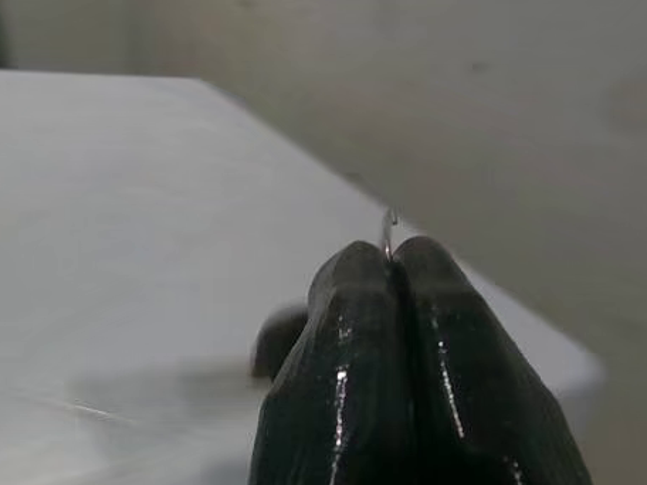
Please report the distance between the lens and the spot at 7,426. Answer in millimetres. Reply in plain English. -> Around 222 mm.
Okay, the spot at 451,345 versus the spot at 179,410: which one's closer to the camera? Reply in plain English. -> The spot at 451,345, I think.
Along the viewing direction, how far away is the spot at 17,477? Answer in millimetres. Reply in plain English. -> About 202 mm.
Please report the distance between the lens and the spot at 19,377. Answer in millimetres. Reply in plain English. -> The depth is 245 mm.
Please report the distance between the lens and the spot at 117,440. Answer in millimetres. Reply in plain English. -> Its depth is about 219 mm.
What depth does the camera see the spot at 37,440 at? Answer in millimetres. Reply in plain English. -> 217 mm from the camera.
